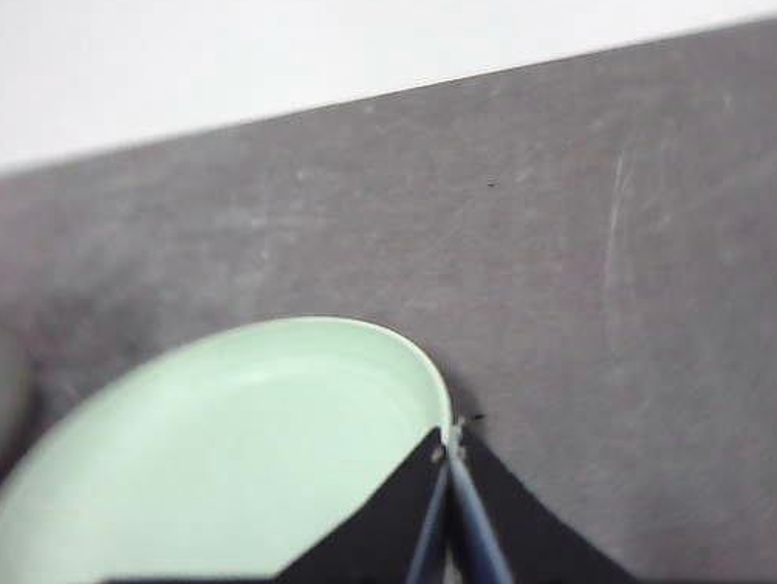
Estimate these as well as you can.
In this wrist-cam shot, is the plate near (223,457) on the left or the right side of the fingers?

Left.

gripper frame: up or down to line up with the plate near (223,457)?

Down.

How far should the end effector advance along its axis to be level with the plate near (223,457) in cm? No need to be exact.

Roughly 16 cm.

